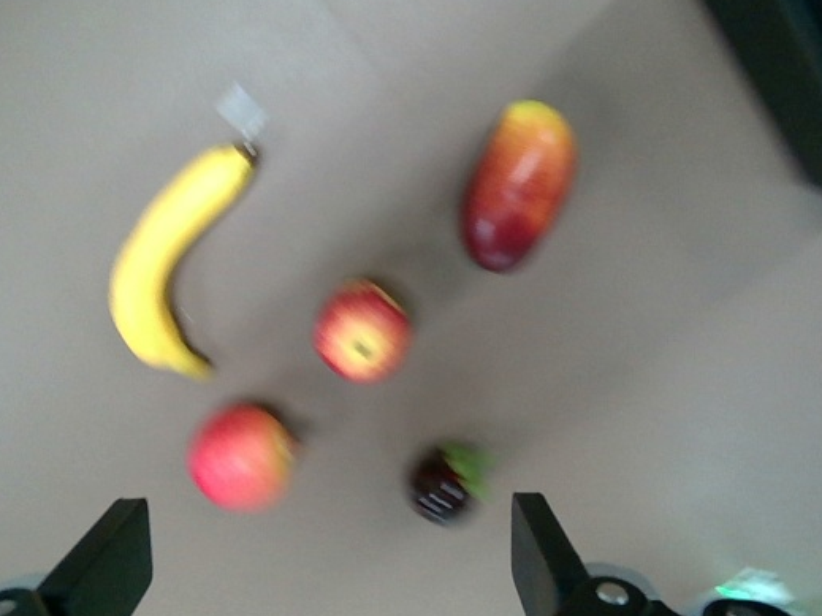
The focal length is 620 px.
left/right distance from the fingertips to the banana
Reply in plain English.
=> Best guess: 102 millimeters to the left.
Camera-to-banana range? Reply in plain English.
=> About 424 millimeters.
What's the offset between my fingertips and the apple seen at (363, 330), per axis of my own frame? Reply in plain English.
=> The move is 2 millimeters to the right, 2 millimeters up and 267 millimeters forward.
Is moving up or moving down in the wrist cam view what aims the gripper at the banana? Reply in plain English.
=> Direction: up.
